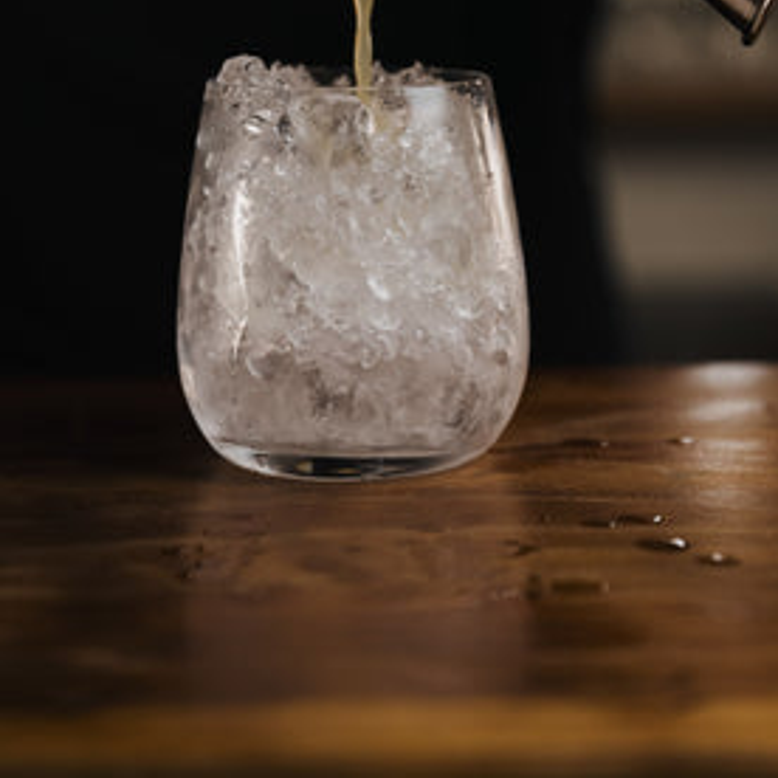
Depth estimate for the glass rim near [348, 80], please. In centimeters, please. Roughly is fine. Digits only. 68
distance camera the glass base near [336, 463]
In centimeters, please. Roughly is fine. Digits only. 65
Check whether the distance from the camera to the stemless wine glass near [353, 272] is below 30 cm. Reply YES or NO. NO
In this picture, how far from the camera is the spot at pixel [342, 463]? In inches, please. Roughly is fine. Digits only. 26
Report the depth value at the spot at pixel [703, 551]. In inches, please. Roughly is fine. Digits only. 24
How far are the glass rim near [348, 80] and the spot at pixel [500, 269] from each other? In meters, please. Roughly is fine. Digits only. 0.07
